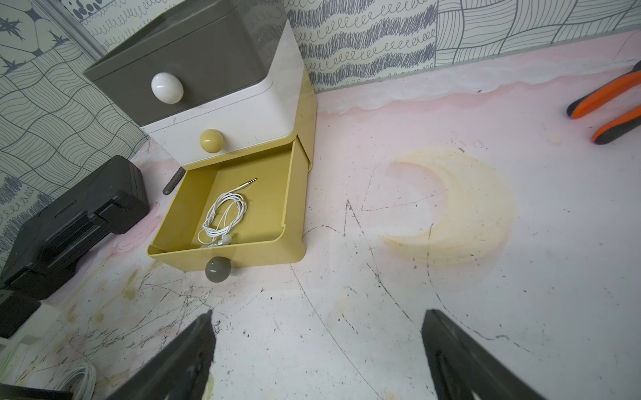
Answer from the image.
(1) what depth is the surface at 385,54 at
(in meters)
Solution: 0.434 meters
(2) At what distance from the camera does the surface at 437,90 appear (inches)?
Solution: 14.4 inches
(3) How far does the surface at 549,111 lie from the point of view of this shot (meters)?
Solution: 0.273 meters
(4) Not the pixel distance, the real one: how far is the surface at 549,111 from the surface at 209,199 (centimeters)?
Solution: 49.6 centimeters
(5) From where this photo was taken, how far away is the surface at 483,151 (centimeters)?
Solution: 27.4 centimeters
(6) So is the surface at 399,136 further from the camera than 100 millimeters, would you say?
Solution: yes
